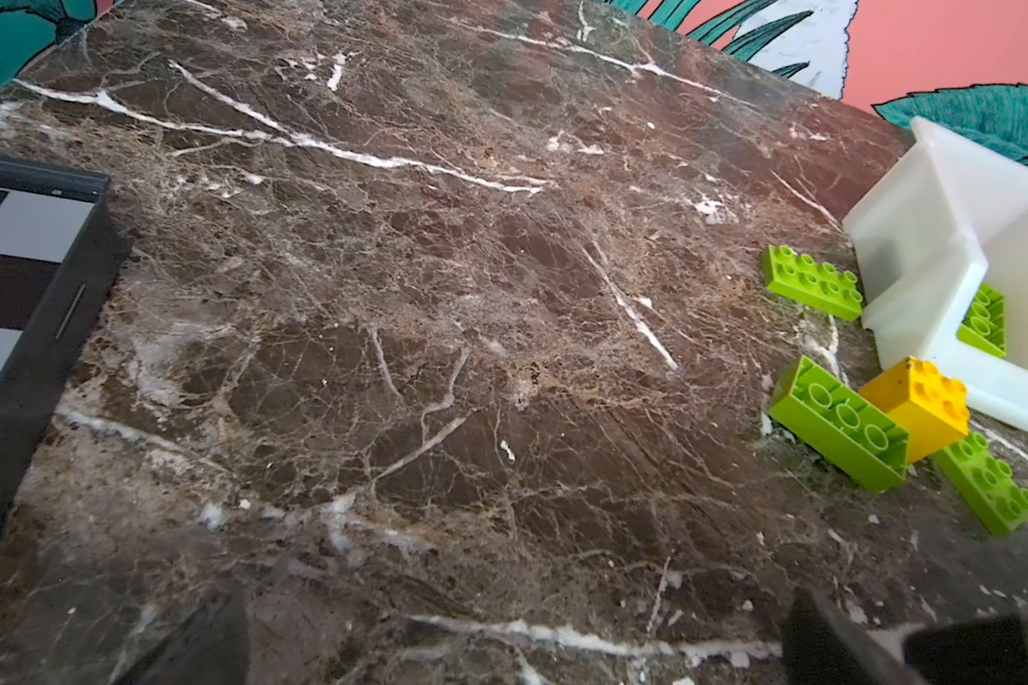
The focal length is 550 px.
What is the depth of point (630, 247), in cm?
34.1
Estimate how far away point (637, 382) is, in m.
0.283
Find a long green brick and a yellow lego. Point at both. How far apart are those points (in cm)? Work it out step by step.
Long green brick: at (815, 408), depth: about 28.1 cm
Yellow lego: at (919, 397), depth: about 27.8 cm
Gap across the image: about 5.1 cm
Depth gap = 28.1 - 27.8 = 0.3 cm
Total distance = sqrt(gap across the image^2 + depth gap^2) = sqrt(5.1^2 + 0.3^2) = 5.1 cm
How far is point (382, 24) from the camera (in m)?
0.404
